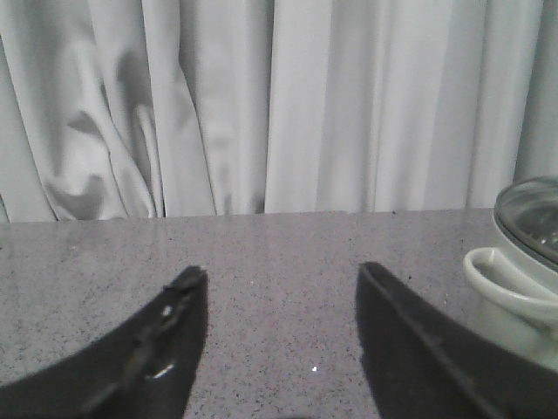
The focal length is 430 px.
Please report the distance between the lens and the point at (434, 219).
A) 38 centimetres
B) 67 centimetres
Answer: B
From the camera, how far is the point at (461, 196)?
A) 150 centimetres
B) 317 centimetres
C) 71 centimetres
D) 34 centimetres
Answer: C
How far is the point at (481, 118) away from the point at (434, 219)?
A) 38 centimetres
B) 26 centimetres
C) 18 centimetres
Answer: C
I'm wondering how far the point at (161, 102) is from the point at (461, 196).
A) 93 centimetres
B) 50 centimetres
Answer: B
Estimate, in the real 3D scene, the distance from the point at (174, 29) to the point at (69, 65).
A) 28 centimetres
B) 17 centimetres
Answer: B
